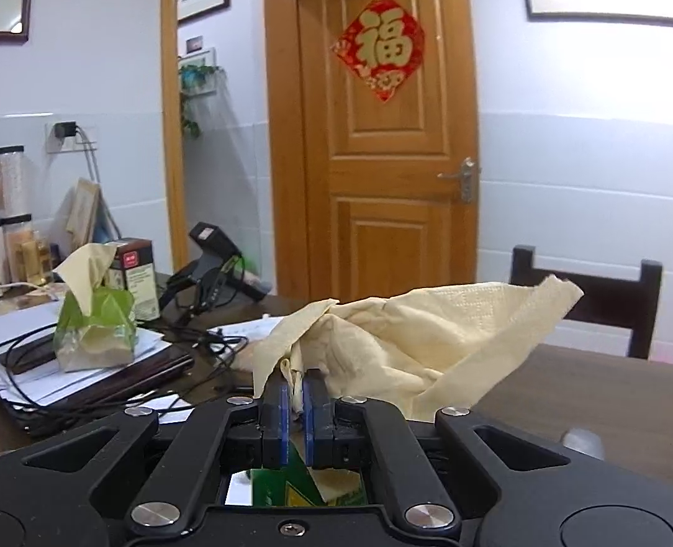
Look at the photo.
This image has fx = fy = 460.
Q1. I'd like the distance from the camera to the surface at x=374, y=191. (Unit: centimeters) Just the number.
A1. 198.9

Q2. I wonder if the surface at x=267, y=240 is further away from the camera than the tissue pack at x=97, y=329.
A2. yes

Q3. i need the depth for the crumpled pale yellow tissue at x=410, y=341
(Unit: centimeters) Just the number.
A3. 14.6

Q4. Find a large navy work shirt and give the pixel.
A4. not in frame

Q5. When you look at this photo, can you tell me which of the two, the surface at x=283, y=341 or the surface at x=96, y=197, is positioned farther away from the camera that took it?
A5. surface at x=96, y=197

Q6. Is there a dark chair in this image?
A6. yes

